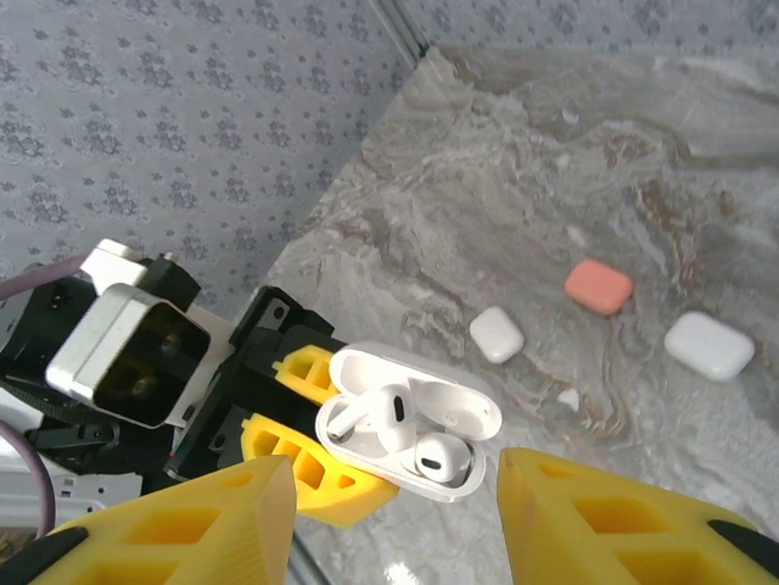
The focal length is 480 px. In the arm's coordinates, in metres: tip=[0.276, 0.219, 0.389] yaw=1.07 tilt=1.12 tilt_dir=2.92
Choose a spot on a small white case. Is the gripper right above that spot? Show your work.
Small white case: at (453, 402)
Going straight down, the gripper lands at: (639, 572)
Error right in the image ≈ -0.008 m
Error up in the image ≈ 0.033 m
Image right, in the arm's axes = (cos(yaw), sin(yaw)) = (cos(1.07), sin(1.07)) = (0.480, 0.877)
Image up, in the arm's axes = (-sin(yaw), cos(yaw)) = (-0.877, 0.480)
Move = error right * image right + error up * image up = -0.008 * (0.480, 0.877) + 0.033 * (-0.877, 0.480) = (-0.033, 0.009) m
Target = tip + move = (0.276, 0.219) + (-0.033, 0.009) = (0.243, 0.228) m
Distance to move = sqrt((-0.033)^2 + 0.009^2) = 0.034 m
Lined up (within 0.02 m)? 0.034 >= 0.02, so no
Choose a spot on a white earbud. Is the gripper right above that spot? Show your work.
White earbud: at (442, 457)
Going straight down, the gripper lands at: (639, 572)
Error right in the image ≈ -0.013 m
Error up in the image ≈ 0.017 m
Image right, in the arm's axes = (cos(yaw), sin(yaw)) = (cos(1.07), sin(1.07)) = (0.480, 0.877)
Image up, in the arm's axes = (-sin(yaw), cos(yaw)) = (-0.877, 0.480)
Move = error right * image right + error up * image up = -0.013 * (0.480, 0.877) + 0.017 * (-0.877, 0.480) = (-0.021, -0.003) m
Target = tip + move = (0.276, 0.219) + (-0.021, -0.003) = (0.255, 0.216) m
Distance to move = sqrt((-0.021)^2 + (-0.003)^2) = 0.021 m
Lined up (within 0.02 m)? 0.021 >= 0.02, so no
